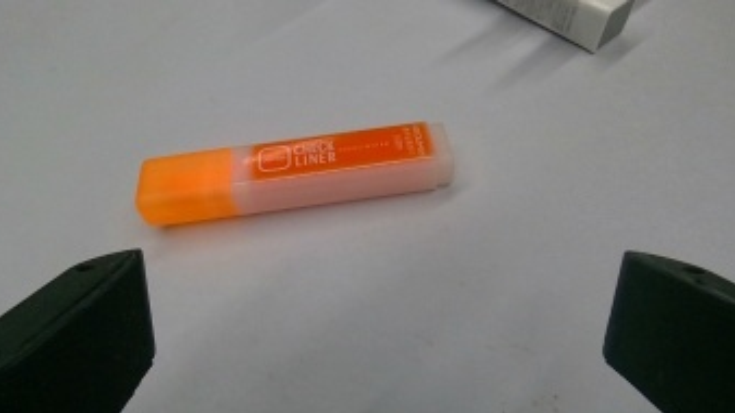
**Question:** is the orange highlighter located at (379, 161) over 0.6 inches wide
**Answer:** Yes

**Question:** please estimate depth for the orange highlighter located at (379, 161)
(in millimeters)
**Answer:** Measured from the camera, the orange highlighter located at (379, 161) is 170 millimeters away.

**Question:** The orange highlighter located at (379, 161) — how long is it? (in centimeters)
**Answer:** In real life, the orange highlighter located at (379, 161) is about 11.5 centimeters long.

